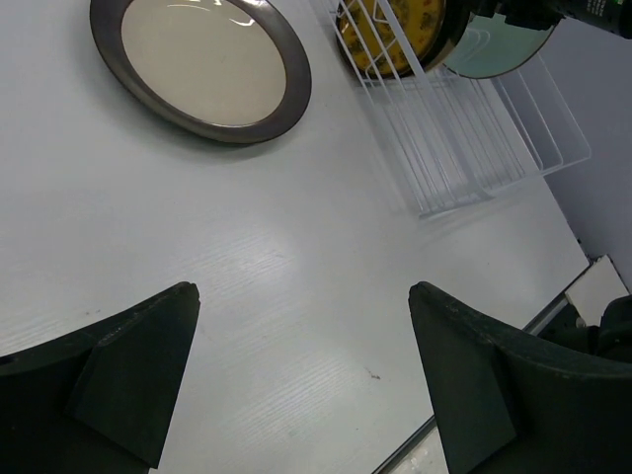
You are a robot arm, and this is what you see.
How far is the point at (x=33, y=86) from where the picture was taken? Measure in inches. Relative to the camera, the point at (x=33, y=86) sits at a depth of 12.6 inches.
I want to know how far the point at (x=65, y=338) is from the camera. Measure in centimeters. Relative to the camera, the point at (x=65, y=338) sits at a depth of 8.9 centimeters.
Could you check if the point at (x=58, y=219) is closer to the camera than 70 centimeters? yes
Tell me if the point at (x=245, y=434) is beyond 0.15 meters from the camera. yes
